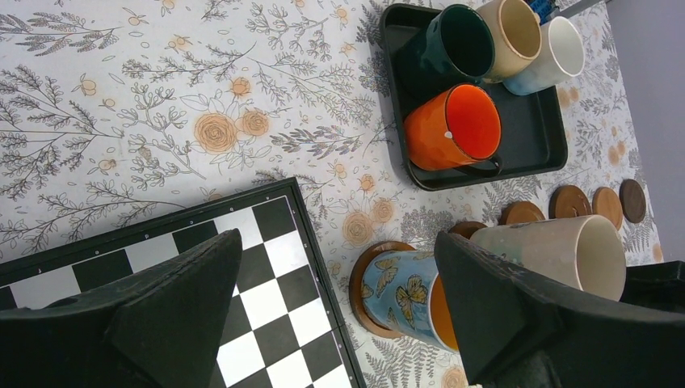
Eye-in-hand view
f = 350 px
What's the length of the vector from the surface at (433, 166) to the surface at (577, 188)? (in centimeters) A rough figure will do.
around 35 centimetres
Who's closer to the camera, the surface at (510, 247) or the surface at (172, 91)?
the surface at (172, 91)
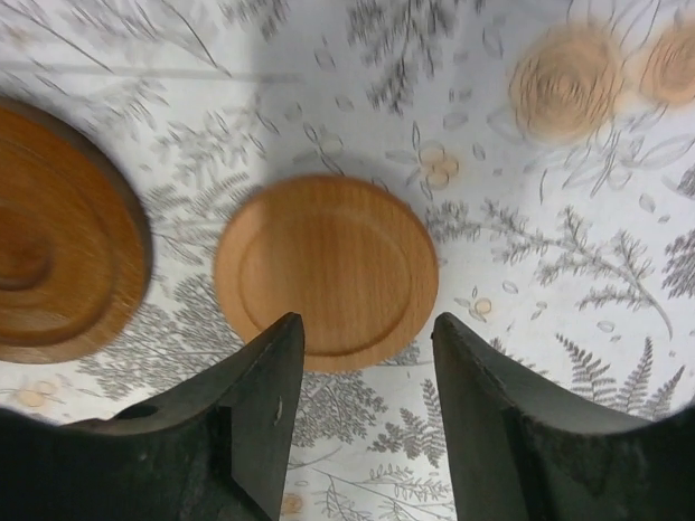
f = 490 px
What's the length of the vector from the surface at (679, 49) to the surface at (218, 139)? (in centimeters) A rough figure will do.
around 16 centimetres
Who's closer to the camera, the surface at (661, 320) or the surface at (218, 139)?
the surface at (218, 139)
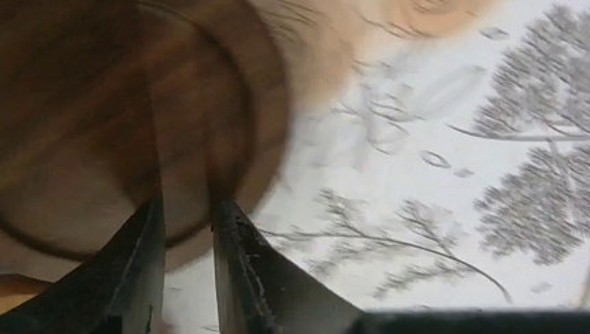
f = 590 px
What's the length of the vector from the surface at (273, 241) to the surface at (587, 260)? (in centimeters) A rough figure will do.
around 11 centimetres
Who's closer to the camera, the surface at (587, 260) or the surface at (13, 277)?
the surface at (13, 277)
